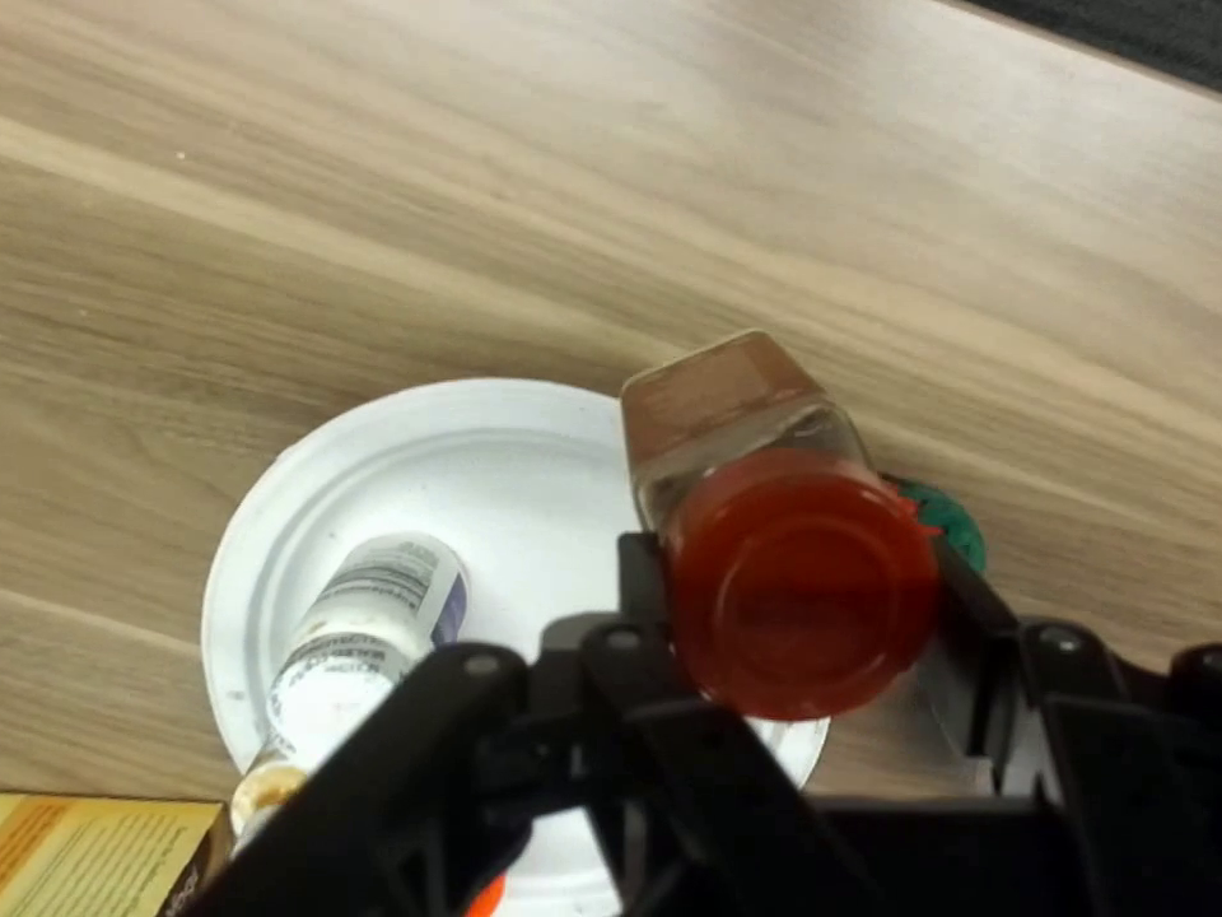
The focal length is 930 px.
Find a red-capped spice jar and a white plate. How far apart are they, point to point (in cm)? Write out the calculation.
Red-capped spice jar: pixel (796, 539), depth ~ 14.6 cm
White plate: pixel (479, 462), depth ~ 31.4 cm
Difference across the image ~ 7.5 cm
Depth difference = 31.4 - 14.6 = 16.8 cm
Total distance = sqrt(difference across the image**2 + depth difference**2) = sqrt(7.5**2 + 16.8**2) = 18.4 cm
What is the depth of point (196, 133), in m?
0.289
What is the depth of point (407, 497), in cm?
32.2
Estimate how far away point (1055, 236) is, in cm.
29.2
